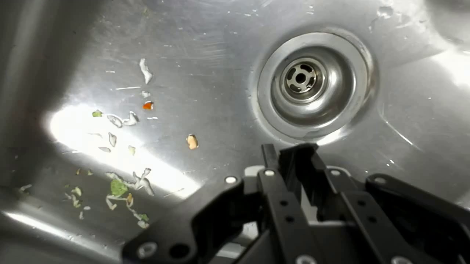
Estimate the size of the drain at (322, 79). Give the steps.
True size ≈ 11.0 cm
Opposite edges: (261, 110), (363, 59)
Size in the image = √((363 - 261)² + (110 - 59)²) = 114 px
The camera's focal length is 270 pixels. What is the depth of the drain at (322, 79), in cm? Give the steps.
Distance from the camera = focal length · true size / size in the image = 270 · 11.0 / 114 = 26.1 cm
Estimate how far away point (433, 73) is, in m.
0.26
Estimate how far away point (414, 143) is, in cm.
29.1
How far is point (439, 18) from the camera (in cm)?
23.9
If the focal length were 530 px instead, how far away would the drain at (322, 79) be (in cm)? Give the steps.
Distance from the camera = focal length · true size / size in the image = 530 · 11.0 / 114 = 51.1 cm
